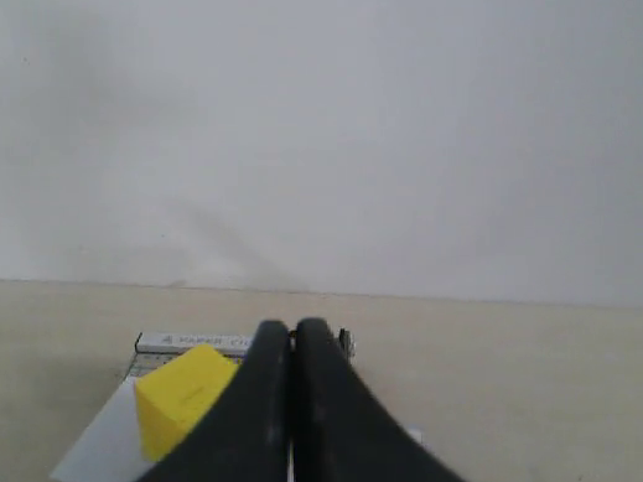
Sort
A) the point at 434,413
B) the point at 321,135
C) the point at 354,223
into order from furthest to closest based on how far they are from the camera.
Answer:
the point at 354,223, the point at 321,135, the point at 434,413

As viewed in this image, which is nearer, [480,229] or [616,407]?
[616,407]

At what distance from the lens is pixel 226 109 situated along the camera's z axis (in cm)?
58.7

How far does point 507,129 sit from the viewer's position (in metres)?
0.58

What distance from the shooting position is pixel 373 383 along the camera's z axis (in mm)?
562

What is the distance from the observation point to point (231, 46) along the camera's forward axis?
1.823 ft

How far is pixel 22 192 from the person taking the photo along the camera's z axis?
0.65 m

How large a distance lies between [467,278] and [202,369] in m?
0.34

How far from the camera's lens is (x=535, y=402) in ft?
1.79

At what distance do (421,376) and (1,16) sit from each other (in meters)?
0.52

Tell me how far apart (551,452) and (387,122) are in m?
0.31

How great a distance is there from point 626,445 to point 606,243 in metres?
0.21

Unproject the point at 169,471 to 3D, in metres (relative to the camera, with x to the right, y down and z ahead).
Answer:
(-0.017, 0.026, 0.070)

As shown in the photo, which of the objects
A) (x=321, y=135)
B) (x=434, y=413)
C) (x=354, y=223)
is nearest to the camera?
(x=434, y=413)

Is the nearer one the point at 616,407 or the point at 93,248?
the point at 616,407

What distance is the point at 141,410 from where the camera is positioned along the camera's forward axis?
41.3 cm

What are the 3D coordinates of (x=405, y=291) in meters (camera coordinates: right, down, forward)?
(0.092, 0.055, 0.682)

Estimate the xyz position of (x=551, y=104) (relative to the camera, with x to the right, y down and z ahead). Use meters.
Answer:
(0.211, -0.125, 0.565)

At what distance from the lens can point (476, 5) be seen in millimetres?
525

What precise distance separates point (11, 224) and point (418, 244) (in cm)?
44.9

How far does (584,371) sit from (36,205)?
578 mm

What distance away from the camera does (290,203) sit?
0.64 meters

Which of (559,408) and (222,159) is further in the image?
(222,159)
